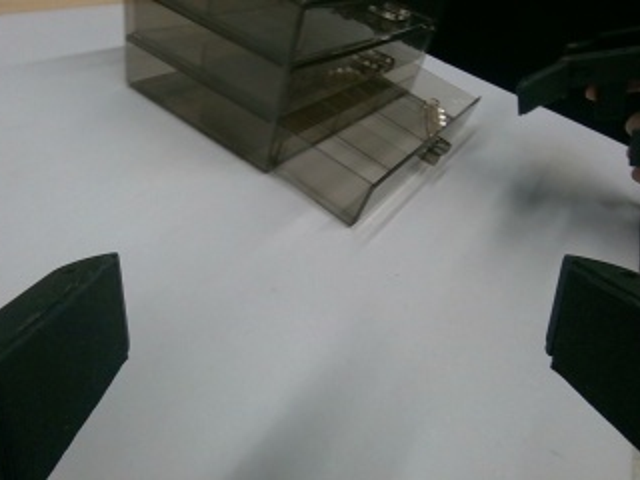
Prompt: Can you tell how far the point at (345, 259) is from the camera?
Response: That's 24.0 centimeters.

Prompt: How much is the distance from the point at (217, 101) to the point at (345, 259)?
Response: ~12.7 centimeters

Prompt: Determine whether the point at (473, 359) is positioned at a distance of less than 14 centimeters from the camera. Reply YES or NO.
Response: NO

